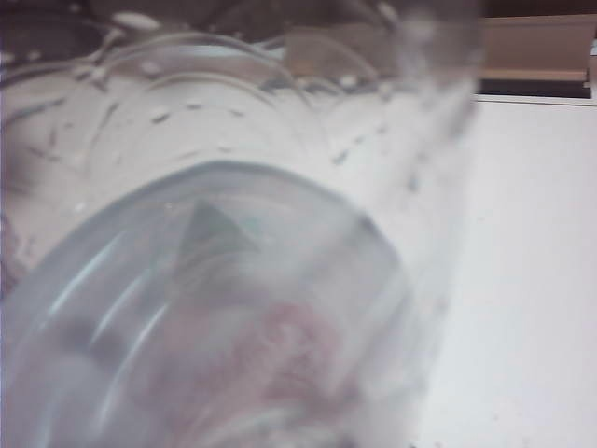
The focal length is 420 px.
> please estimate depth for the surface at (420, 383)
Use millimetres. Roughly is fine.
Looks like 186 millimetres.
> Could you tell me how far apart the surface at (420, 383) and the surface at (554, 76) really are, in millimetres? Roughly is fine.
approx 420 millimetres
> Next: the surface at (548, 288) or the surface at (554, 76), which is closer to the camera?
The surface at (548, 288) is closer.
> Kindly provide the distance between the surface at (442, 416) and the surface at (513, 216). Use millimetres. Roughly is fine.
Around 151 millimetres.
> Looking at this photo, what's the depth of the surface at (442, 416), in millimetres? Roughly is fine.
Close to 171 millimetres.
